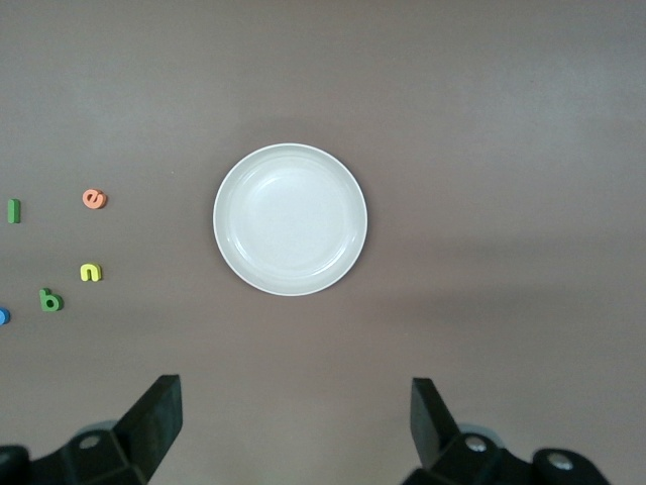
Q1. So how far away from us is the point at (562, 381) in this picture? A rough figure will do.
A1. ~58 cm

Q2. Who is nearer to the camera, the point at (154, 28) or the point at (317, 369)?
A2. The point at (154, 28)

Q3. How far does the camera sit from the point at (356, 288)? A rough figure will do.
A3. ~55 cm

